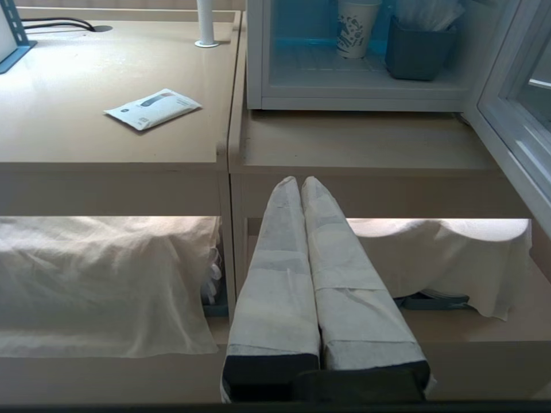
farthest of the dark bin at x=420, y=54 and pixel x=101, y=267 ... Pixel x=101, y=267.
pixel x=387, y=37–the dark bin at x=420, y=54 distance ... 0.10 meters.
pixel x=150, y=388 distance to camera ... 0.97 meters.
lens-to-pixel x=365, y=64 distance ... 0.65 meters.
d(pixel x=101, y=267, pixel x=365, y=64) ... 0.66 meters.
